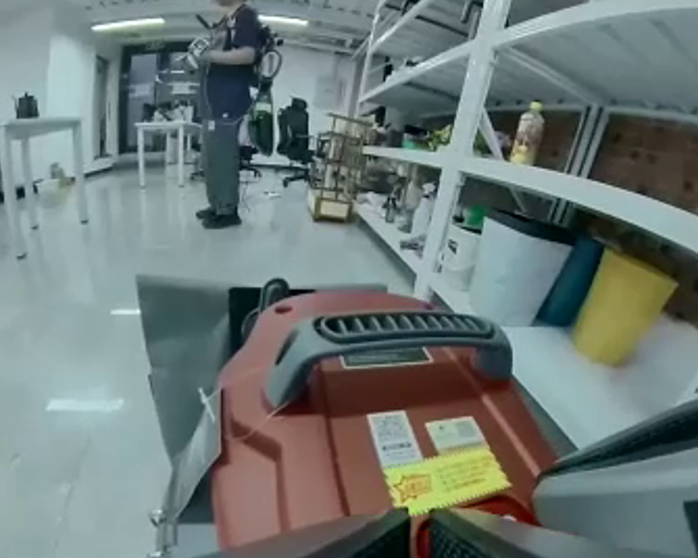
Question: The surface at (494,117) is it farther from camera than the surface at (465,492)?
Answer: yes

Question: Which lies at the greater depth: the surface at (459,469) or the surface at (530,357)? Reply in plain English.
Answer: the surface at (530,357)

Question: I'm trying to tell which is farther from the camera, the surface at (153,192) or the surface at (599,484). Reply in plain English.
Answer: My answer is the surface at (153,192).

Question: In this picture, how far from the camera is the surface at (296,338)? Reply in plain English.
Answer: Close to 0.142 m.

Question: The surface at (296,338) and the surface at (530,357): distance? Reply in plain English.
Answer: approx 0.734 m

